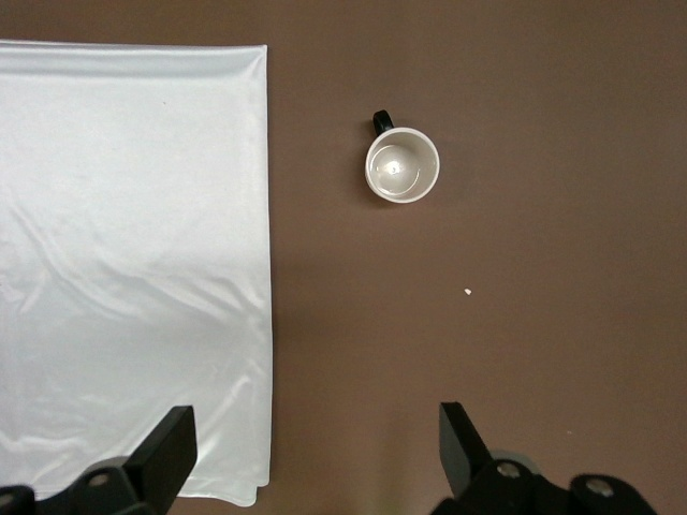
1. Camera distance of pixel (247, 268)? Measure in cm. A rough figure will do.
63 cm.
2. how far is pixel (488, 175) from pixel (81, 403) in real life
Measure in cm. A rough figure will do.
73 cm.
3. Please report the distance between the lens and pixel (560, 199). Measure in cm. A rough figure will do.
62 cm.
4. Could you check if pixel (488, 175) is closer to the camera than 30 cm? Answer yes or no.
No.
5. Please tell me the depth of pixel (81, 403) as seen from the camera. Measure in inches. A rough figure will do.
26 in.
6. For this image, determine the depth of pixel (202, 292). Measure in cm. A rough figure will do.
63 cm.
